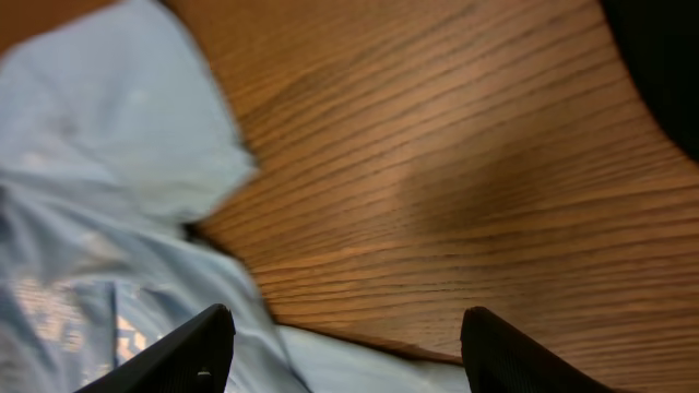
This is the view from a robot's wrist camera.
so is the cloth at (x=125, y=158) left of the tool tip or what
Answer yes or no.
yes
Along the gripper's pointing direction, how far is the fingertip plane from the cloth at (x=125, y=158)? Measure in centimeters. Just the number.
20.6
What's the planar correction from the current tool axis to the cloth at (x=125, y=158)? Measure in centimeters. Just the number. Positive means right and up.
-18.6, -2.3
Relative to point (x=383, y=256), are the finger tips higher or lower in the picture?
lower
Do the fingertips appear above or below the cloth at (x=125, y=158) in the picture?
below
